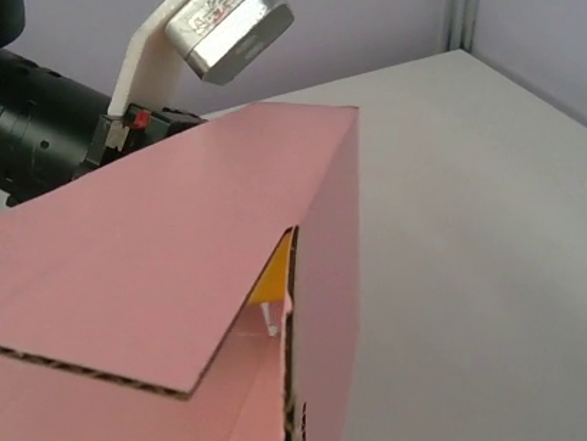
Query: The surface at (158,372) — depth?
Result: 3.1 inches
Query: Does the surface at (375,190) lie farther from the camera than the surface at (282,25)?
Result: yes
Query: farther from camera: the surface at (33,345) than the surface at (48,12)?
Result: no
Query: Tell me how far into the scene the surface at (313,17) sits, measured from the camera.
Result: 31.1 inches
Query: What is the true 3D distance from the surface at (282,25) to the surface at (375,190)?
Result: 14.9 inches
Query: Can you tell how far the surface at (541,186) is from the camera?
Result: 22.3 inches
